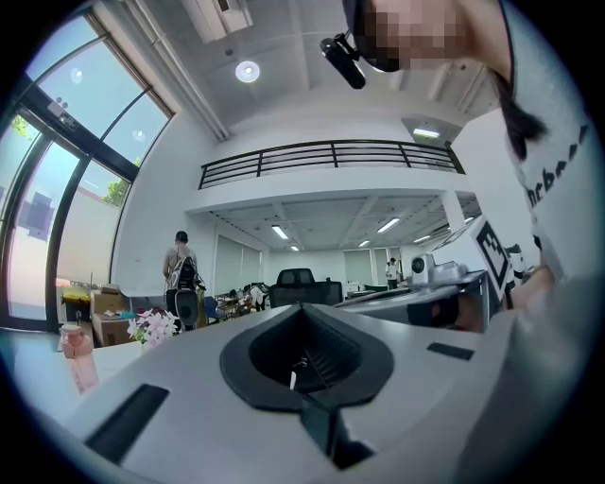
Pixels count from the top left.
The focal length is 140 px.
[request] depth of the surface at column 236, row 209
[1] 3.06 m
[2] 1.45 m
[3] 4.46 m
[4] 2.11 m
[reply] [1] 3.06 m
[request] Work out how far the surface at column 231, row 134 is from the camera's viewpoint.
[1] 1.44 m
[2] 3.07 m
[reply] [2] 3.07 m
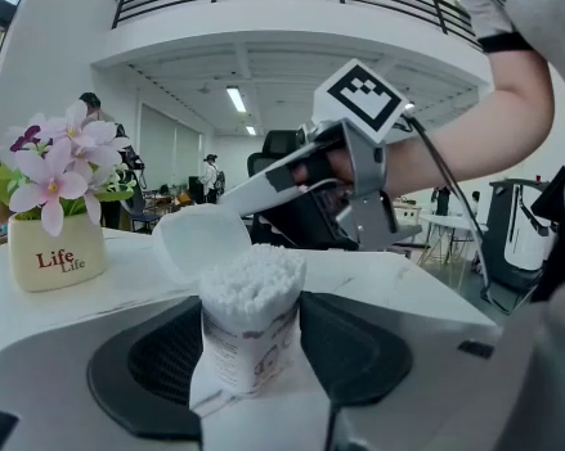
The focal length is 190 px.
[request] depth of the surface at column 155, row 123
[1] 2.93 m
[2] 6.75 m
[3] 4.45 m
[reply] [1] 2.93 m
[request] Work out how far the surface at column 283, row 48 is from the camera's viewpoint.
[1] 0.65 m
[2] 1.86 m
[3] 0.39 m
[4] 1.10 m
[reply] [2] 1.86 m
